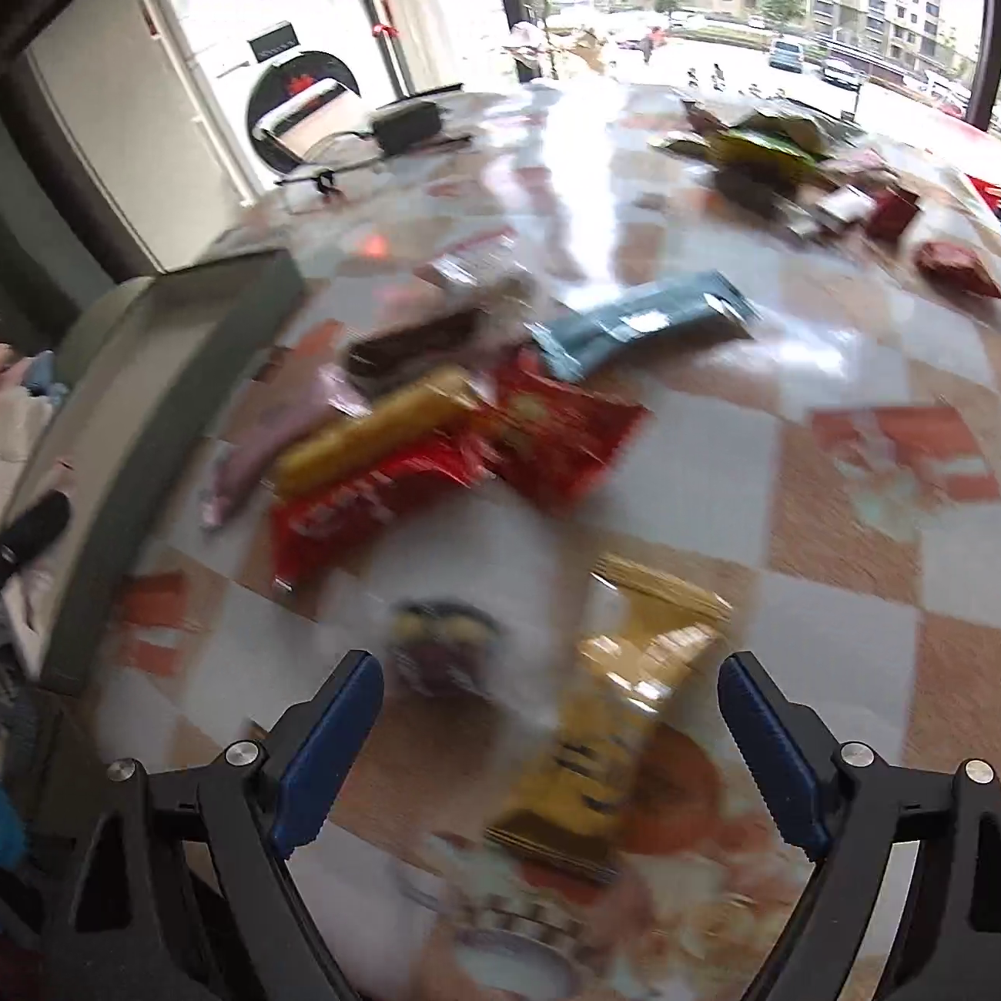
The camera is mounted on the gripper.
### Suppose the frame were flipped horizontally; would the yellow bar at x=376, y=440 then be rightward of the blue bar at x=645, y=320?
yes

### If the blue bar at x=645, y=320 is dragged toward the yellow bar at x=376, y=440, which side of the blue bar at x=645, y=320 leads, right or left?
left

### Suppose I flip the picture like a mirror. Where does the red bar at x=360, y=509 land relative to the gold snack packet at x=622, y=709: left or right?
right

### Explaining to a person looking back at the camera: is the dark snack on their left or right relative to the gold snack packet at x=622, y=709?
right

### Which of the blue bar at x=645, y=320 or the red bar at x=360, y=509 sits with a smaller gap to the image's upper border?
the blue bar

